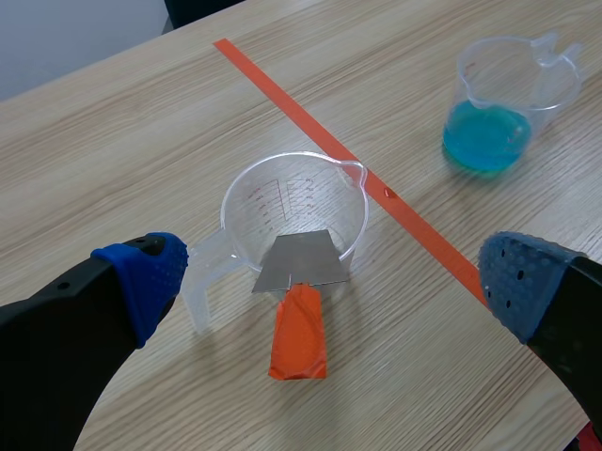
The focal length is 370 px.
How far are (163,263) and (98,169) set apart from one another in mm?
335

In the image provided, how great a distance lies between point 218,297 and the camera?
299mm

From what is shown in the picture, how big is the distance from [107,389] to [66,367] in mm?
234

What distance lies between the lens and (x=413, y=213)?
331 millimetres

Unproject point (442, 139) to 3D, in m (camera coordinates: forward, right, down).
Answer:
(0.375, 0.141, -0.095)

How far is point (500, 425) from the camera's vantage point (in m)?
0.243

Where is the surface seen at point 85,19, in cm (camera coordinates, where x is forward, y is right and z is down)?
(100.8, -60.3, -59.0)

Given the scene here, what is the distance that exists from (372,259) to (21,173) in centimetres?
36.6

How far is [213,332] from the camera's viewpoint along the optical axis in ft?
0.933

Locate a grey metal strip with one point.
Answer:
(301, 264)

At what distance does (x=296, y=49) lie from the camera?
1.524ft

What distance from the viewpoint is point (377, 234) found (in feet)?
1.056

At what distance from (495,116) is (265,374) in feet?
0.877

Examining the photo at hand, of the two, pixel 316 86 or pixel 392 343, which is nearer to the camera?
pixel 392 343

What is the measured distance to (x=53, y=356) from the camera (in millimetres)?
68

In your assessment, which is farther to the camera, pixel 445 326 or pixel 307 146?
pixel 307 146

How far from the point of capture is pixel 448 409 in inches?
9.85

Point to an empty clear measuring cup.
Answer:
(293,193)

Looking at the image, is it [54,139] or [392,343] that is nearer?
[392,343]
